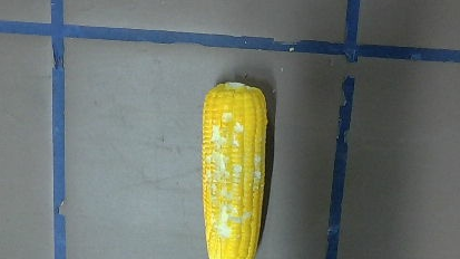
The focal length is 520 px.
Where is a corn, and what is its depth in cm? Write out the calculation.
Position in the image: (236, 108)
Opposite edges: (203, 192), (263, 192)
Span in pixels = 263 - 203 = 60 px
Actual span: about 5.3 cm
Distance from the camera = focal length * actual span / span in pixels = 520 * 5.3 / 60 = 45.9 cm
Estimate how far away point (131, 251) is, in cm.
51.4
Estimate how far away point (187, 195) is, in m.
0.501
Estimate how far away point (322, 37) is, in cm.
46.5
